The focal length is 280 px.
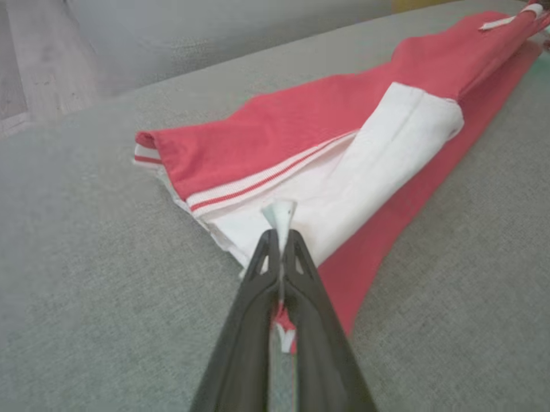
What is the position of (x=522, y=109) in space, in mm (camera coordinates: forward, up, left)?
(248, 90, -228)

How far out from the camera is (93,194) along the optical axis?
192 millimetres

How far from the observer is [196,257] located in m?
0.16

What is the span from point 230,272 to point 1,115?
1107 millimetres

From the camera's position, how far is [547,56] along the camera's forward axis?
320 millimetres

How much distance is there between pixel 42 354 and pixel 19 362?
12 millimetres

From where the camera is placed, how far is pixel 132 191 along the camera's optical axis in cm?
19.3

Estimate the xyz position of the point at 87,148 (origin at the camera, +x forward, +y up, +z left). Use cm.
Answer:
(22.5, 4.6, 15.0)

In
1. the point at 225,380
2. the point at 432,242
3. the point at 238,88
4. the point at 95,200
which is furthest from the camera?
the point at 238,88

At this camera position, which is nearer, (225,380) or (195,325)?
(225,380)

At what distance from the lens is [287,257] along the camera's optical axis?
86 millimetres

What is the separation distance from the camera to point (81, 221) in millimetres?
179

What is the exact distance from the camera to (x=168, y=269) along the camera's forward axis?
158mm

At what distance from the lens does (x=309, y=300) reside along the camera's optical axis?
0.07m

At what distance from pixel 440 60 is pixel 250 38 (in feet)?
1.00

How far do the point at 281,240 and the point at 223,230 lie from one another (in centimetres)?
6.0

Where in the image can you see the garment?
[349,143]

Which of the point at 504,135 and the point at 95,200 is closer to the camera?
the point at 95,200
